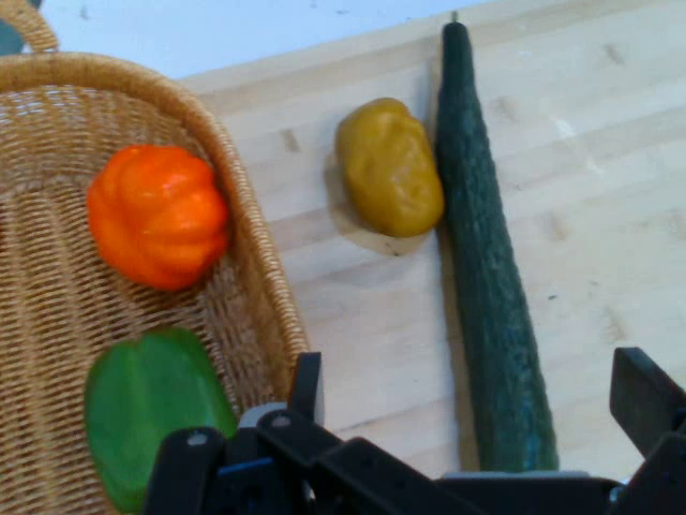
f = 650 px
Find which of the cucumber @ column 512, row 421 and the yellow pepper @ column 382, row 144 lies farther from the camera. Answer in a sentence.
Answer: Comparing how far the cucumber @ column 512, row 421 and the yellow pepper @ column 382, row 144 are from the camera, the farther is the yellow pepper.
From this photo, how wide is the orange pumpkin @ column 158, row 214? Answer in a sentence.
Answer: The span of the orange pumpkin @ column 158, row 214 from edge to edge is 3.0 inches.
Any idea how wide the yellow pepper @ column 382, row 144 is? Answer in a sentence.
Answer: The yellow pepper @ column 382, row 144 has a width of 2.1 inches.
